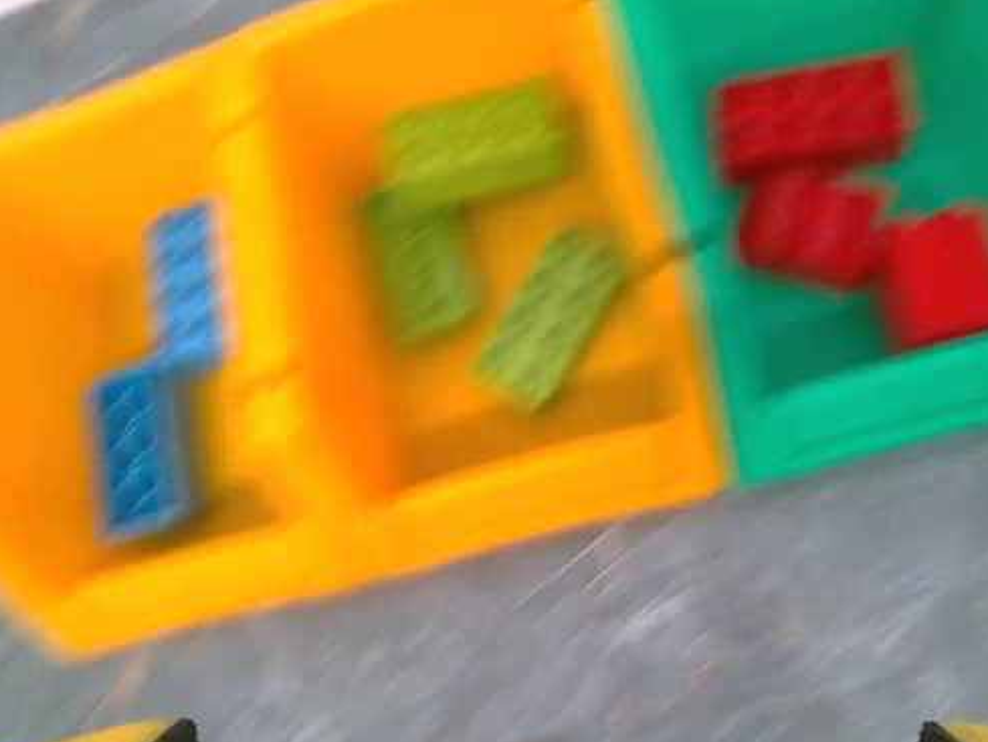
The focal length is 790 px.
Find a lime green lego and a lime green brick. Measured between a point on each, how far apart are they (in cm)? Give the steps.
Lime green lego: pixel (542, 334), depth ~ 28.2 cm
Lime green brick: pixel (417, 253), depth ~ 29.9 cm
Gap in the image plane ~ 5.8 cm
Depth gap = 29.9 - 28.2 = 1.7 cm
Straight-line distance = sqrt(gap in the image plane**2 + depth gap**2) = sqrt(5.8**2 + 1.7**2) = 6.0 cm
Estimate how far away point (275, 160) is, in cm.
24.6
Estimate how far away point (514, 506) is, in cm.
24.6
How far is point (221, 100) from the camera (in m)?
0.253
